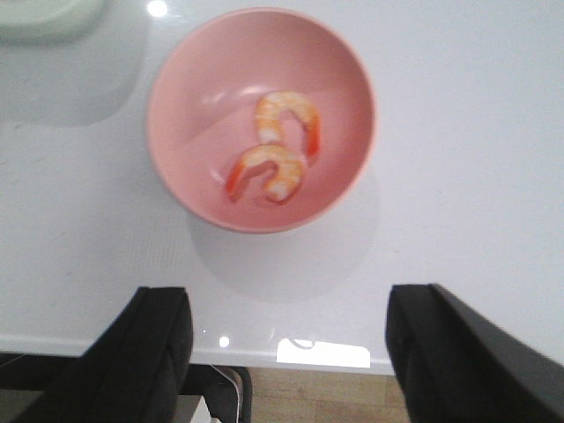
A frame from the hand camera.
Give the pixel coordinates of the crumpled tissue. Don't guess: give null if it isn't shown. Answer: null
